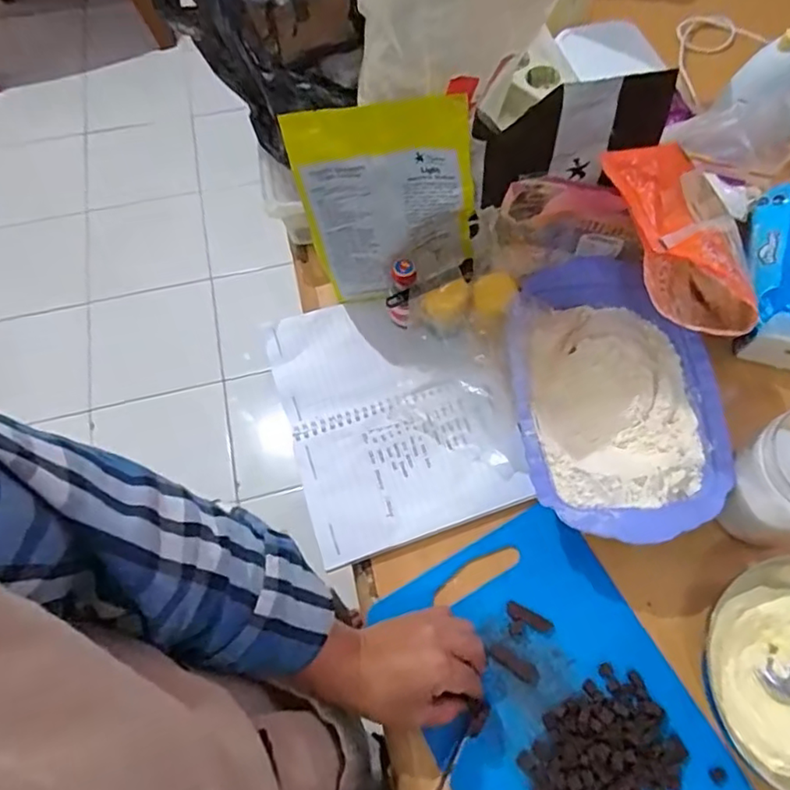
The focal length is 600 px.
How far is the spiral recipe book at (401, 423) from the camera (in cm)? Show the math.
Edge pixels: (335, 305), (401, 547)
Actual size ≈ 24.8 cm
Size in pixels = √((401 - 335)² + (547 - 305)²) = 251 px
Depth = focal length · actual size / size in pixels = 600 · 24.8 / 251 = 59.3 cm
